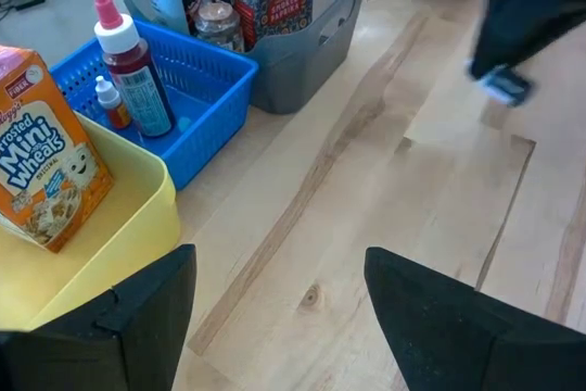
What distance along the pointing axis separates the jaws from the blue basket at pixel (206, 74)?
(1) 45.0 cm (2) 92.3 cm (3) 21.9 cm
(3) 21.9 cm
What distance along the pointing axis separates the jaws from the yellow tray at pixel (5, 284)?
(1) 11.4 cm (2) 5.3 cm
(1) 11.4 cm
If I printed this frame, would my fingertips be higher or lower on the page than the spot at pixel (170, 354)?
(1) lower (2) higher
(2) higher
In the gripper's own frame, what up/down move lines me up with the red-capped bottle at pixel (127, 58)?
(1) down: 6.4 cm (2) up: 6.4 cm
(2) up: 6.4 cm
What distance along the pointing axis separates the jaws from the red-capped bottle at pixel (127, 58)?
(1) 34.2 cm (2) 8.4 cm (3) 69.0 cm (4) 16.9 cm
(4) 16.9 cm
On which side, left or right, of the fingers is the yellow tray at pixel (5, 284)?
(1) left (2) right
(1) left
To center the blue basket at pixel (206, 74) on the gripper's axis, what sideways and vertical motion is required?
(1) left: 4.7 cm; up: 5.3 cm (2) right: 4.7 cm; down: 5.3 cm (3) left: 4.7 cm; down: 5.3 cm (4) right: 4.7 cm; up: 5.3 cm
(1) left: 4.7 cm; up: 5.3 cm
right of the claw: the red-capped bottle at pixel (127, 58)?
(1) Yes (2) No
(2) No
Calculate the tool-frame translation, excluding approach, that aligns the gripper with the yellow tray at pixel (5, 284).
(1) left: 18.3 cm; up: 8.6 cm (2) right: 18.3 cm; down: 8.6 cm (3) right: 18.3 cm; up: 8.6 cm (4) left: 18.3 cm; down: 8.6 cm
(4) left: 18.3 cm; down: 8.6 cm
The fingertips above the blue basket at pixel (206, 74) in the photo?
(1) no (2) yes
(1) no
